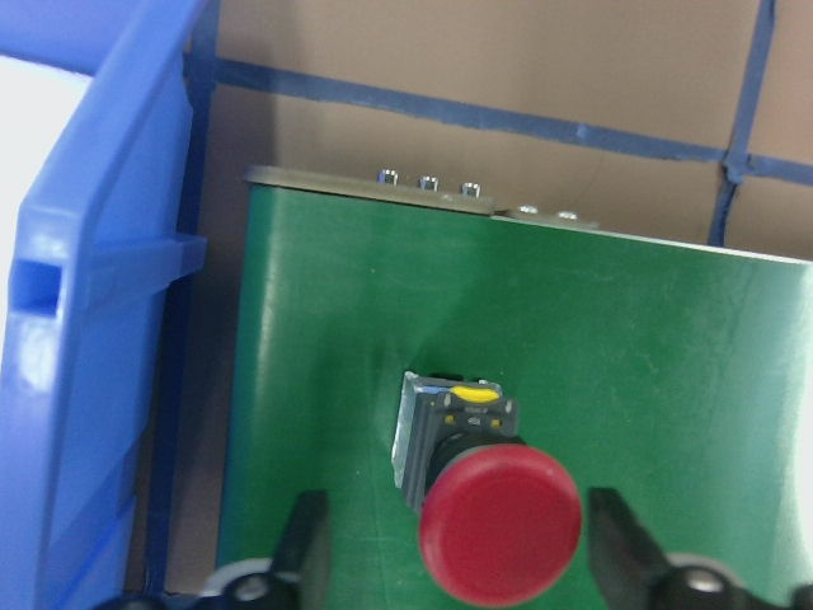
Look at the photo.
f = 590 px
to point at the red-capped button how must the gripper move in left right and up down
Report lengths in meters.
0.009 to the right, then 0.010 up
what depth is the red-capped button at
Report lengths in meters. Leave out the unit.
0.139
